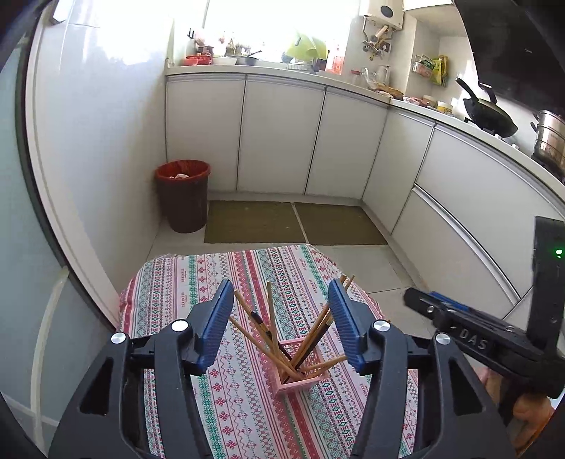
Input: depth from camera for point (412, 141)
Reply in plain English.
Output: Point (412, 141) lies at roughly 87 centimeters from the camera.
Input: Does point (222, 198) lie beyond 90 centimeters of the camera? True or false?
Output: true
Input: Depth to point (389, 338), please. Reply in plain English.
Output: Along the camera's viewing axis, point (389, 338) is 7 centimeters out.
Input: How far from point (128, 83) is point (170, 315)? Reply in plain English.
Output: Measured point to point, point (170, 315) and point (128, 83) are 71 centimeters apart.
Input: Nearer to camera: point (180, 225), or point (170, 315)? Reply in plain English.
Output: Of point (180, 225) and point (170, 315), nearest the camera position is point (170, 315).
